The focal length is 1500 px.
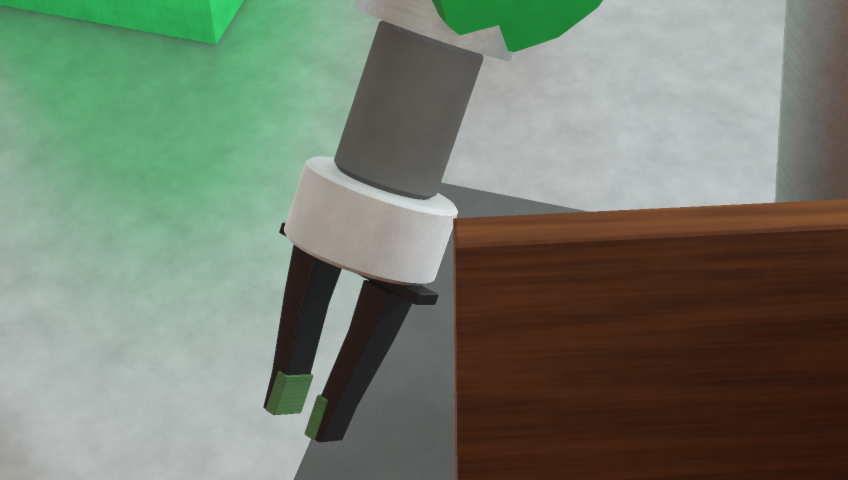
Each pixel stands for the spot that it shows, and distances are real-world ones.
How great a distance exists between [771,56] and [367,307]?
2.11 metres

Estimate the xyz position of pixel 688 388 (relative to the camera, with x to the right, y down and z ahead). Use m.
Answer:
(0.100, 0.056, 0.565)

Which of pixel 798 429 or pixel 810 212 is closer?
pixel 810 212

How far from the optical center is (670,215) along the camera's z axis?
510mm

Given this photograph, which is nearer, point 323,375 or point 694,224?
point 694,224

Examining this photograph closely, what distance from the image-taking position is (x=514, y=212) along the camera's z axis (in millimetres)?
1176

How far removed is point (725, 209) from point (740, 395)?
3.65 inches

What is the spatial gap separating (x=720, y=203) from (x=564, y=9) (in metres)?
1.79

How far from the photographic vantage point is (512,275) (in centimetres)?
51.4

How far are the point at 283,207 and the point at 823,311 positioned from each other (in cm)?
195.5

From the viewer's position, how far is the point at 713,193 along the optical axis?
8.054 feet

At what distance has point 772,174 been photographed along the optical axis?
248.3 cm

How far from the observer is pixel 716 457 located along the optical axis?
59.9 centimetres

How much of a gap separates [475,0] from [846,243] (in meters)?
0.23

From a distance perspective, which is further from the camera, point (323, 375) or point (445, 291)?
point (323, 375)

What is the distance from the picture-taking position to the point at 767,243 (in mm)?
509

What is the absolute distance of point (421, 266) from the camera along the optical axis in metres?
0.71

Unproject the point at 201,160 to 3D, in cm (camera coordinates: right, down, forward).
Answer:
(-37.7, -13.5, 253.5)

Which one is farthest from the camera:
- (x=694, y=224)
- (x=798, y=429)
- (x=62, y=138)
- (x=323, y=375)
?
(x=62, y=138)

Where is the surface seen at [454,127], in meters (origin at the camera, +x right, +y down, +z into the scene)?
(0.015, -0.054, 0.712)

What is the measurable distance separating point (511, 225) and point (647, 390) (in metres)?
0.10

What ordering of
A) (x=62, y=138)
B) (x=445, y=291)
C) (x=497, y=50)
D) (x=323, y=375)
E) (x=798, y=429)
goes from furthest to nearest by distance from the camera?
1. (x=62, y=138)
2. (x=323, y=375)
3. (x=445, y=291)
4. (x=497, y=50)
5. (x=798, y=429)

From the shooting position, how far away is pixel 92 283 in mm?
2346
